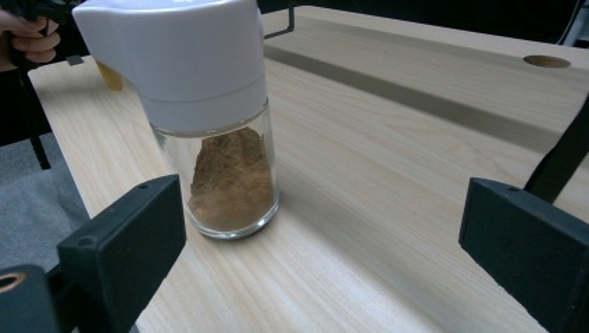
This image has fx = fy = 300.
- Check if point (431, 129) is closer to camera than point (35, 206). True or false?
- False
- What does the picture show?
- A clear container of brown powder with a white top stands on a light wood-grain table between two dark gripper jaws.
- The jar at (224, 139) — depth in cm?
- 17.3 cm
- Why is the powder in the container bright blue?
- The powder isn't blue; it is brown.
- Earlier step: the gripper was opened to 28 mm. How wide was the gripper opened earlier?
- The gripper was opened to 28 mm.
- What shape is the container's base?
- Round
- What depth would a depth sensor at the camera report for point (67, 139) in cm?
- 35.1 cm
